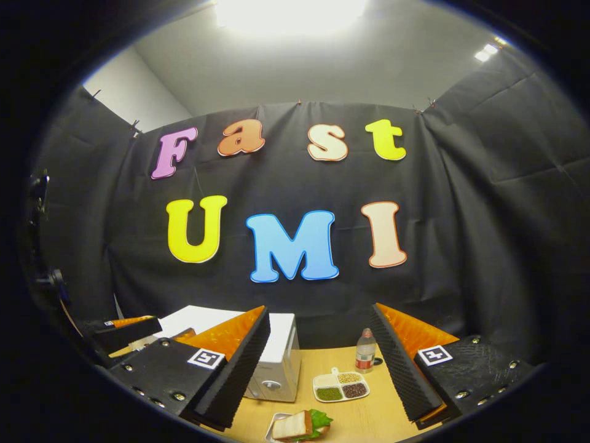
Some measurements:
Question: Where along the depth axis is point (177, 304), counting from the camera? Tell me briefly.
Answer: Looks like 28.8 in.

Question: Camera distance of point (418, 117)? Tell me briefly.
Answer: Maybe 32.2 in.

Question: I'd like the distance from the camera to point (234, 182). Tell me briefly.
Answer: About 31.8 in.

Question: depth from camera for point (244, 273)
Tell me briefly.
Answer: Somewhere near 29.7 in.

